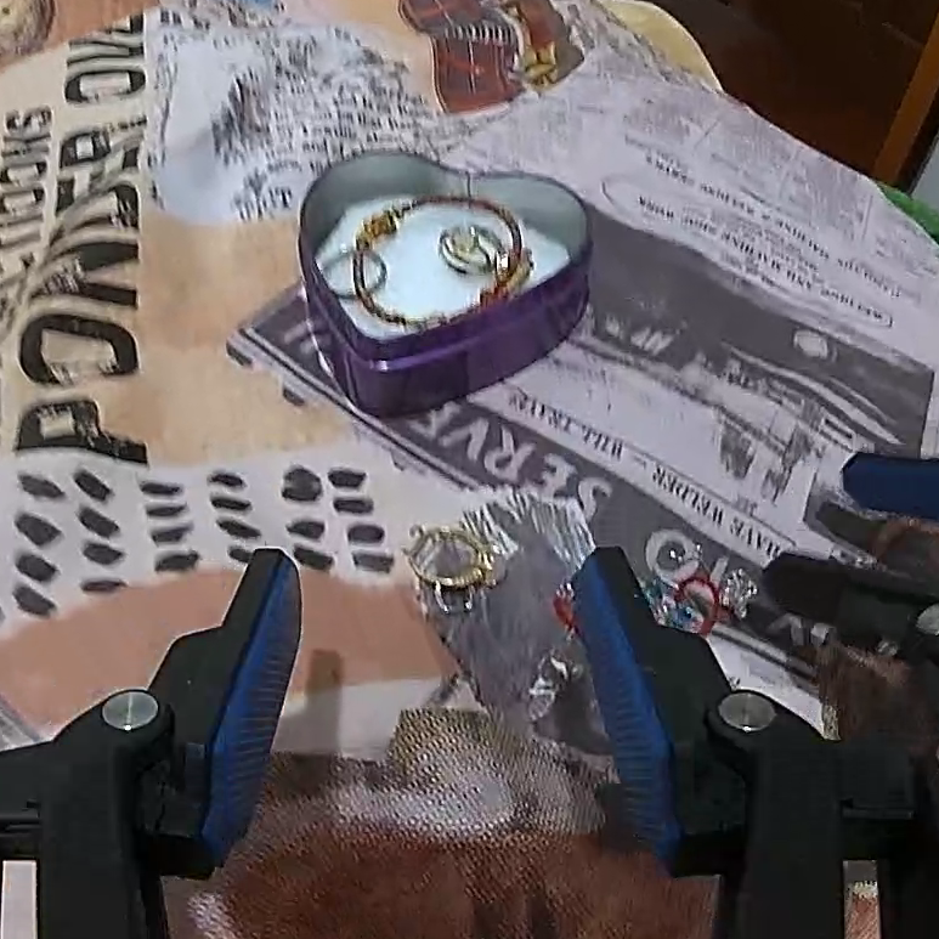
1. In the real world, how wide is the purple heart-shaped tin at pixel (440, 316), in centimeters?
I'd put it at 9.1 cm.
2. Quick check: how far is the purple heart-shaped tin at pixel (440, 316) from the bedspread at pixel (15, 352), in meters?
About 0.133 m apart.
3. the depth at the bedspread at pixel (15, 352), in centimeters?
Its depth is about 20.4 cm.
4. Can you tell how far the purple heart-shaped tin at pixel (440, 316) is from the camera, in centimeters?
Around 22.5 cm.
